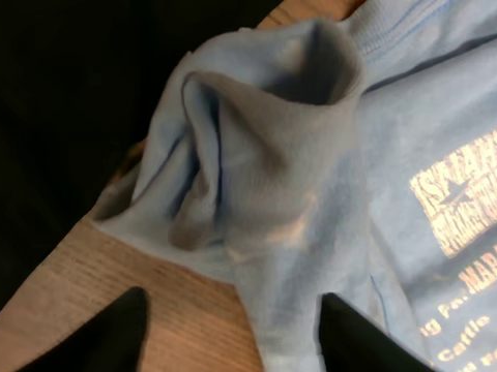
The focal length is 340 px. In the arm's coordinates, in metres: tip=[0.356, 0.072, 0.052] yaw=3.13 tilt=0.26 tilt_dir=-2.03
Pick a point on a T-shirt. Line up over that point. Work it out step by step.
T-shirt: pixel (416, 119)
Going straight down, the gripper lands at: (222, 256)
Error right in the image: about 0.087 m
Error up in the image: about 0.051 m
Image right, in the arm's axes = (cos(yaw), sin(yaw)) = (cos(3.13), sin(3.13)) = (-1.000, 0.012)
Image up, in the arm's axes = (-sin(yaw), cos(yaw)) = (-0.012, -1.000)
Move = error right * image right + error up * image up = 0.087 * (-1.000, 0.012) + 0.051 * (-0.012, -1.000) = (-0.088, -0.050) m
Target = tip + move = (0.356, 0.072) + (-0.088, -0.050) = (0.268, 0.022) m
Length of the move = sqrt((-0.088)^2 + (-0.050)^2) = 0.101 m
Lined up before moving (within 0.02 m)? 0.101 >= 0.02, so no
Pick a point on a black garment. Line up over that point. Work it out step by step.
Black garment: pixel (34, 73)
Going straight down, the gripper lands at: (222, 256)
Error right in the image: about -0.065 m
Error up in the image: about 0.066 m
Image right, in the arm's axes = (cos(yaw), sin(yaw)) = (cos(3.13), sin(3.13)) = (-1.000, 0.012)
Image up, in the arm's axes = (-sin(yaw), cos(yaw)) = (-0.012, -1.000)
Move = error right * image right + error up * image up = -0.065 * (-1.000, 0.012) + 0.066 * (-0.012, -1.000) = (0.064, -0.067) m
Target = tip + move = (0.356, 0.072) + (0.064, -0.067) = (0.420, 0.005) m
Length of the move = sqrt(0.064^2 + (-0.067)^2) = 0.093 m
Lined up before moving (within 0.02 m)? 0.093 >= 0.02, so no
